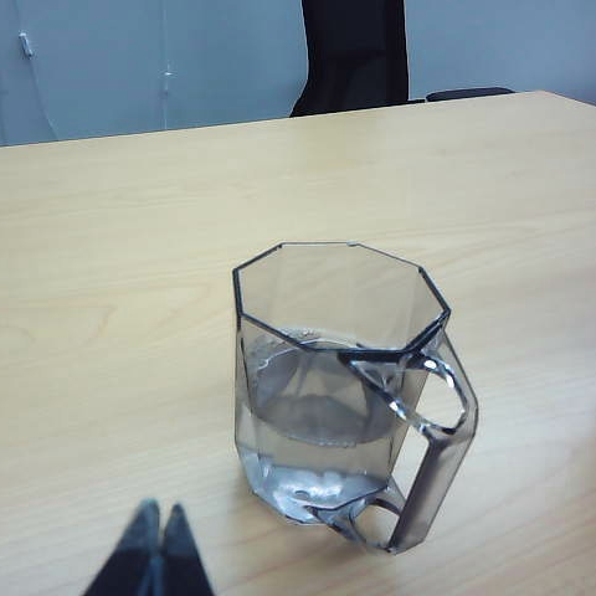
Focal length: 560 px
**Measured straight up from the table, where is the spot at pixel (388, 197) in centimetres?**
Its height is 0.0 cm.

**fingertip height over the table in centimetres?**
The tips are 13.2 cm up.

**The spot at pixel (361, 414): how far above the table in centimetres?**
Its height is 7.4 cm.

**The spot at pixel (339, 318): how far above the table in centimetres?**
Its height is 7.1 cm.

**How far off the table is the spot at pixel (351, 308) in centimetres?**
It's 7.7 cm up.

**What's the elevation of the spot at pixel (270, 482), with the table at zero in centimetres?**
Its height is 2.0 cm.

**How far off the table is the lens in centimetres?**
The camera is at 21.6 cm.

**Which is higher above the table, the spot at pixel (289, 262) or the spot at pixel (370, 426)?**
The spot at pixel (289, 262) is higher.

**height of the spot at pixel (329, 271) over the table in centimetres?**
Its height is 9.2 cm.

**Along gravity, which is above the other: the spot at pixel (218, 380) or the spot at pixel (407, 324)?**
The spot at pixel (407, 324) is higher.

